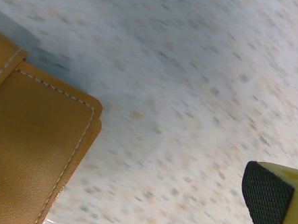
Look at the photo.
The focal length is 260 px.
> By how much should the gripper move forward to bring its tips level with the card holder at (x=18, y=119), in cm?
Moving straight along its axis, the tool tip reaches the level of the card holder at (x=18, y=119) after 0.8 centimeters.
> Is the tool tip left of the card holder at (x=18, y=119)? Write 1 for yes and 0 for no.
0
